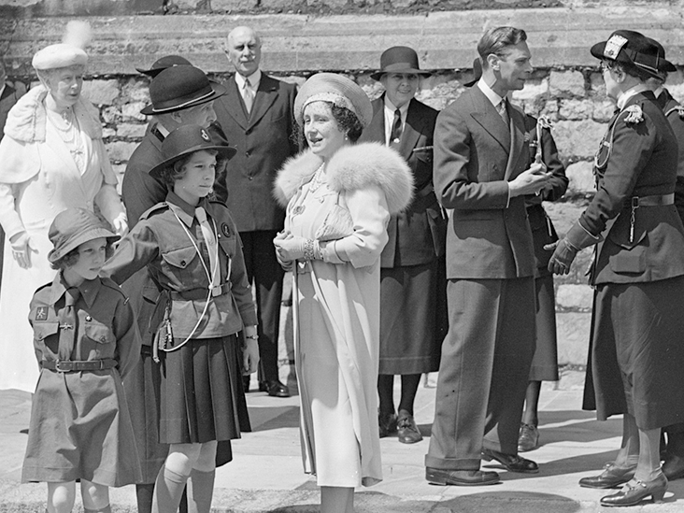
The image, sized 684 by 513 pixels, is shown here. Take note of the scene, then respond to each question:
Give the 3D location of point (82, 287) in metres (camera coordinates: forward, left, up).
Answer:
(4.75, 0.89, -0.11)

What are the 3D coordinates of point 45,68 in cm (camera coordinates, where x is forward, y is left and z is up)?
(653, 140, 89)

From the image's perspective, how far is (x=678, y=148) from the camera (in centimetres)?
640

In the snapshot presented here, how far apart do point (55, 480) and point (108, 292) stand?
0.67 metres

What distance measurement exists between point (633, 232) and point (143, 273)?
198 centimetres

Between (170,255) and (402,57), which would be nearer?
(170,255)

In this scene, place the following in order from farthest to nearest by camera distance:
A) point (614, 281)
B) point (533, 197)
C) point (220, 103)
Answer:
point (220, 103) → point (533, 197) → point (614, 281)

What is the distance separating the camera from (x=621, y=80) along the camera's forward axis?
226 inches

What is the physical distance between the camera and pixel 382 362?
23.1 ft

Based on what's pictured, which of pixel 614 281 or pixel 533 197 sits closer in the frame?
pixel 614 281

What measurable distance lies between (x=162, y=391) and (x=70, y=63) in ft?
7.55

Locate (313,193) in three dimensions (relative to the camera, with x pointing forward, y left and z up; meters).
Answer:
(5.10, 0.10, 0.23)

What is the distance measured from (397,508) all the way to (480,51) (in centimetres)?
196

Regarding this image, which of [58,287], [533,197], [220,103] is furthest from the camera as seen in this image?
[220,103]

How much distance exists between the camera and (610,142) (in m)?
5.64

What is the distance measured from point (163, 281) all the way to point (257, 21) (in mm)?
4455

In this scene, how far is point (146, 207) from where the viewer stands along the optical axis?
534 cm

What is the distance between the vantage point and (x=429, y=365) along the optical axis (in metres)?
7.13

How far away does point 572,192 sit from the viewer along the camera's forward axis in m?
8.46

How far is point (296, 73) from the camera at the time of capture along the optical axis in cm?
882

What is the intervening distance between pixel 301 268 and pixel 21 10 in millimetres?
5042

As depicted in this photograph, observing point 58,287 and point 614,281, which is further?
point 614,281

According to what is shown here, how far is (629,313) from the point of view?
18.5 ft
